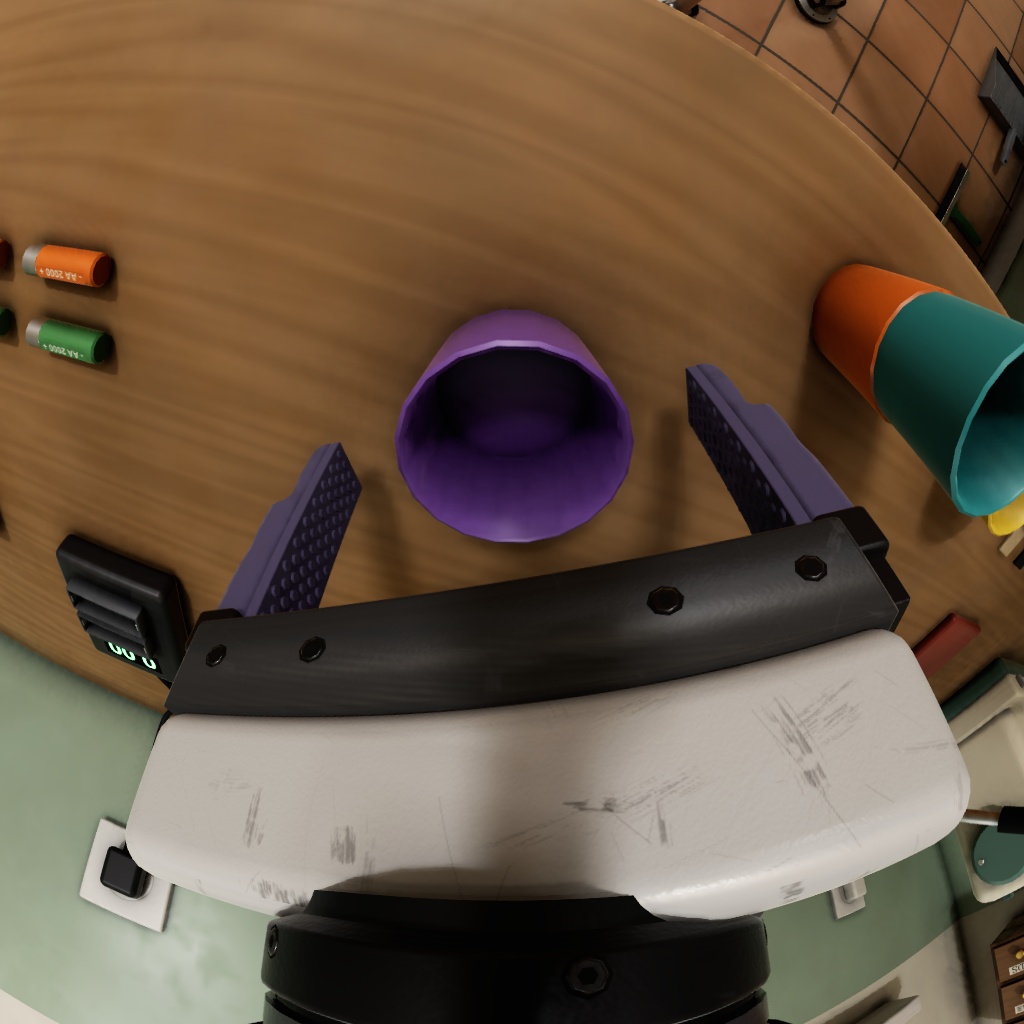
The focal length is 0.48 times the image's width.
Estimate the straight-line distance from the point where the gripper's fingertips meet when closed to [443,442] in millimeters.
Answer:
35

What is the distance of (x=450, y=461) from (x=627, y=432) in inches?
2.64

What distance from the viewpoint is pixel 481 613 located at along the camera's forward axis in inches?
2.56

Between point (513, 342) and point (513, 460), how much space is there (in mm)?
75

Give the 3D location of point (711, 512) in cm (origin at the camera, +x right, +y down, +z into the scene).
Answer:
(9.2, 0.0, 21.3)

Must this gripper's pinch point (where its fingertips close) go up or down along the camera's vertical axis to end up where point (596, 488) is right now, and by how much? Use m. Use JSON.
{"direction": "down", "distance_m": 0.019}

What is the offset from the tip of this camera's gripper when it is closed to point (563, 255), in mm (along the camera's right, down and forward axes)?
(17, -58, -6)

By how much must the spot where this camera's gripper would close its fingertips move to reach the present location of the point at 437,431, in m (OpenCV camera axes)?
(-0.027, -0.003, 0.022)

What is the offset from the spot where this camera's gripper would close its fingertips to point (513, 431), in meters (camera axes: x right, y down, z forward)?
(0.000, -0.004, 0.034)

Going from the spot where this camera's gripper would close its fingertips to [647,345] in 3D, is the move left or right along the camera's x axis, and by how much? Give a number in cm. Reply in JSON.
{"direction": "right", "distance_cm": 4.8}

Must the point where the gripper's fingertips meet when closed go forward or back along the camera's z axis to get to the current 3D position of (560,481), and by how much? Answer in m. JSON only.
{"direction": "forward", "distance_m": 0.023}

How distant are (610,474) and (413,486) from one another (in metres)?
0.06

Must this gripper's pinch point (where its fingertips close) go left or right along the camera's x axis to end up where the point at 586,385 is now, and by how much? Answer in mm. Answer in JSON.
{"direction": "right", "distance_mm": 27}

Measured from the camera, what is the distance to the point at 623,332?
161 millimetres

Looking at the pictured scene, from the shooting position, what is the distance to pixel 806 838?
32 millimetres

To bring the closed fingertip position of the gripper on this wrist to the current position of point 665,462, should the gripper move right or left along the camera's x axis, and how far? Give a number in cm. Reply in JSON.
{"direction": "right", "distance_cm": 6.4}

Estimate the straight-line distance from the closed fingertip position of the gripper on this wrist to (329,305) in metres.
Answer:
0.08

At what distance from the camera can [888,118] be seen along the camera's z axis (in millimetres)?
568

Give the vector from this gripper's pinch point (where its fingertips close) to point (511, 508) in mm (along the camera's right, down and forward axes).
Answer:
(0, 25, 20)

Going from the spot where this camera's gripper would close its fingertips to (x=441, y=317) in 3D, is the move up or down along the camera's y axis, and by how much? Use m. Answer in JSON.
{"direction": "up", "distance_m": 0.041}
